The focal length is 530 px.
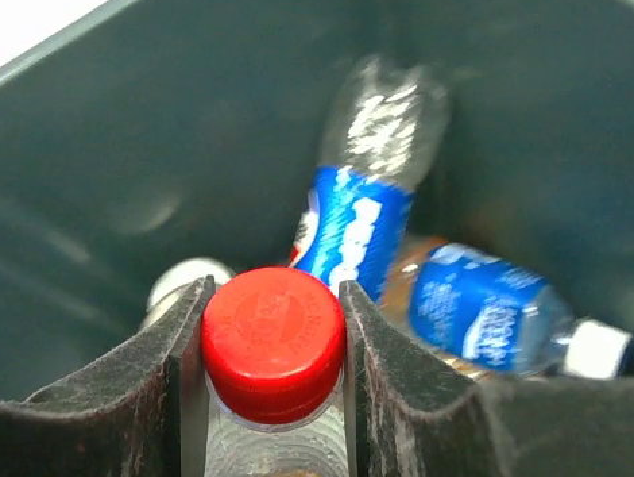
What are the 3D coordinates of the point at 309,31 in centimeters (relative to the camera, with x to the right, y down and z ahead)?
(-0.4, -11.1, 28.0)

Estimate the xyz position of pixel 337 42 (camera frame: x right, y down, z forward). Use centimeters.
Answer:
(1.2, -11.0, 29.3)

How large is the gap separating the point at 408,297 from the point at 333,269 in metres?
0.072

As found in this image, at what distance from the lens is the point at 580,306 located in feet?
0.990

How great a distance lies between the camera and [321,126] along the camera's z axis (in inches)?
13.19

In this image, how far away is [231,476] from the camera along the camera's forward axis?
135 millimetres

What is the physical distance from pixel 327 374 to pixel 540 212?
0.702 feet

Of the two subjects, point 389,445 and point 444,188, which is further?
point 444,188

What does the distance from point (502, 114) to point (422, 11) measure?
0.066 m

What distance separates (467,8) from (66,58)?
181 millimetres

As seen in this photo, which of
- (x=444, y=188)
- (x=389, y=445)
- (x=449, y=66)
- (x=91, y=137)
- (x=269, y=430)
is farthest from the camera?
(x=444, y=188)

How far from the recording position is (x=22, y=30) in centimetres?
44.3

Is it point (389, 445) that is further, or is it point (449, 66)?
point (449, 66)

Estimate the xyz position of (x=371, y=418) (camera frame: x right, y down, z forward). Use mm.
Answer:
(9, 31, 93)

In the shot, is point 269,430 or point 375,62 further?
point 375,62

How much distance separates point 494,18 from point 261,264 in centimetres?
23.4

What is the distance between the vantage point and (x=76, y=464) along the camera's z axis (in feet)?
0.181

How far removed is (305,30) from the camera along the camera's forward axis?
0.278m

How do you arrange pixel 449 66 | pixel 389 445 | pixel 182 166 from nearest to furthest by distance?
1. pixel 389 445
2. pixel 449 66
3. pixel 182 166

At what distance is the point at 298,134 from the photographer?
33.0 cm

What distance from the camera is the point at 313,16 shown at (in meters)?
0.275

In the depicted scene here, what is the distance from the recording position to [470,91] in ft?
0.910

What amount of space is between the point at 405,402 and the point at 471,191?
28.8 cm
